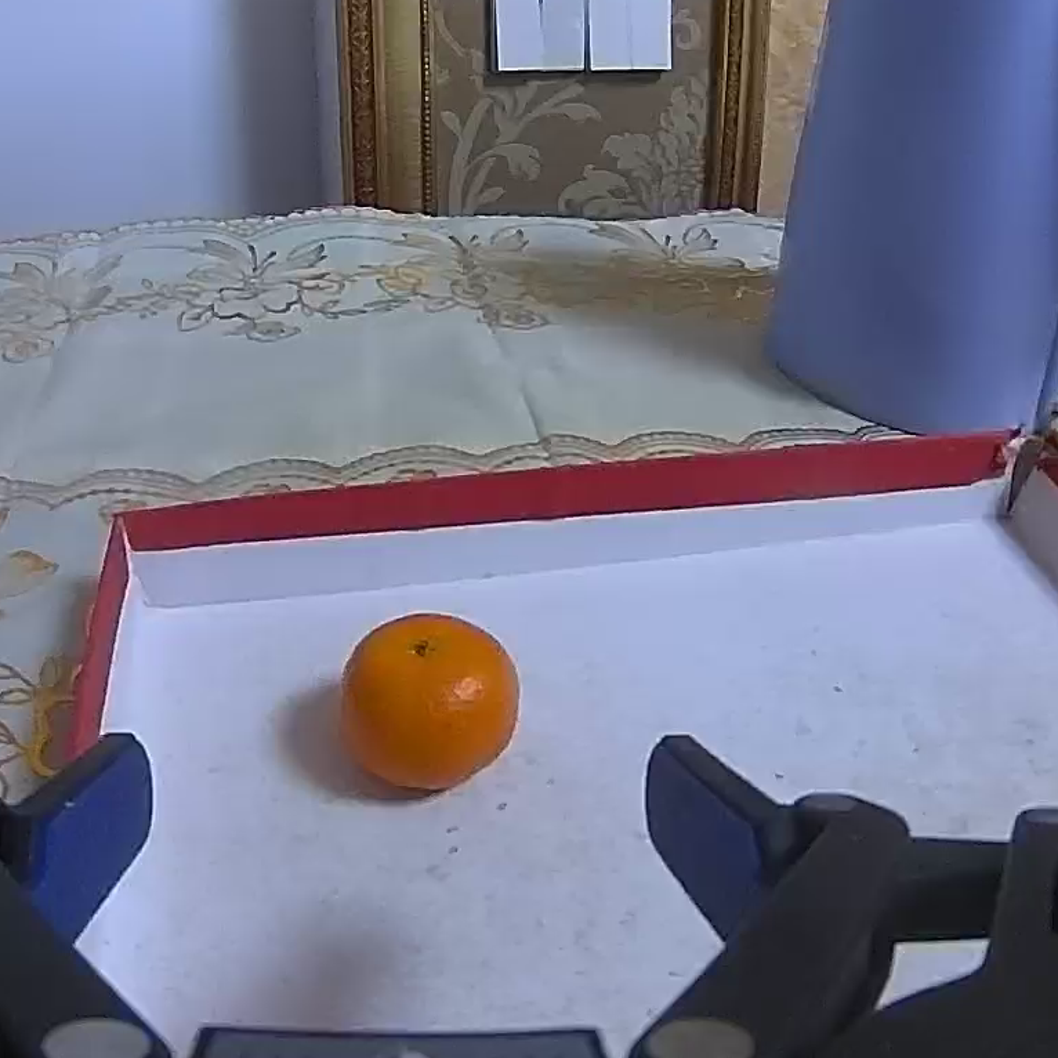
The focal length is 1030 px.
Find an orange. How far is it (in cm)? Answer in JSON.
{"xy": [433, 689], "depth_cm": 23.7}
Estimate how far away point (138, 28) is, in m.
0.835
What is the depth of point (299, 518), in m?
0.310
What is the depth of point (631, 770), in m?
0.255
